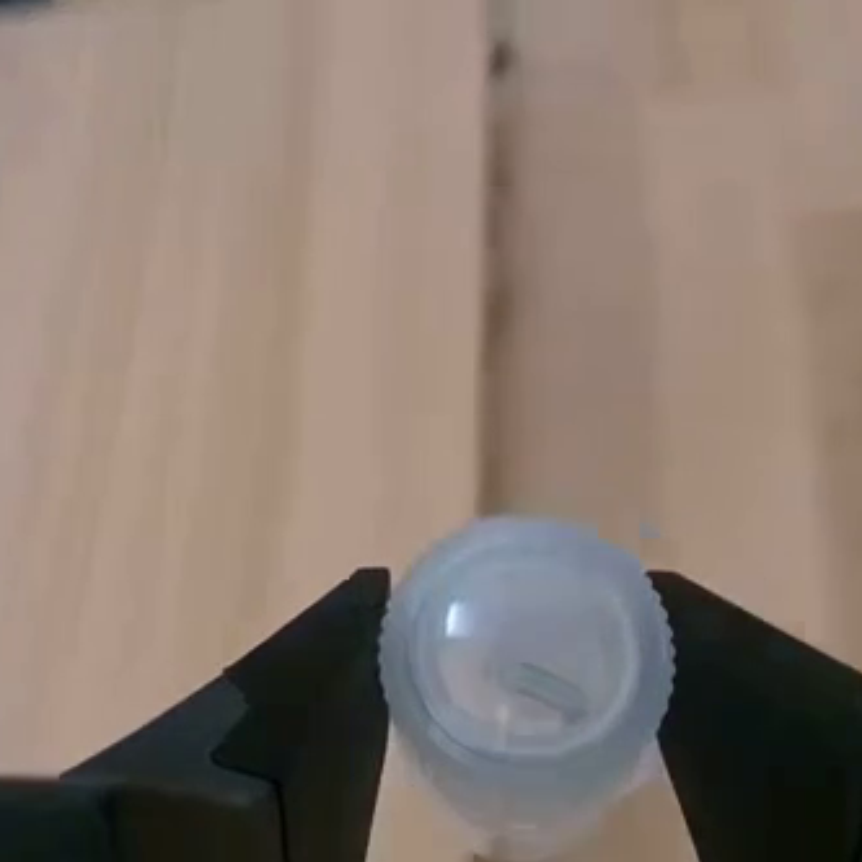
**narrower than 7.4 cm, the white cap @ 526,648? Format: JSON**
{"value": true}

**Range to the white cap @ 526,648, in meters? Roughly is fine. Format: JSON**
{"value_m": 0.08}

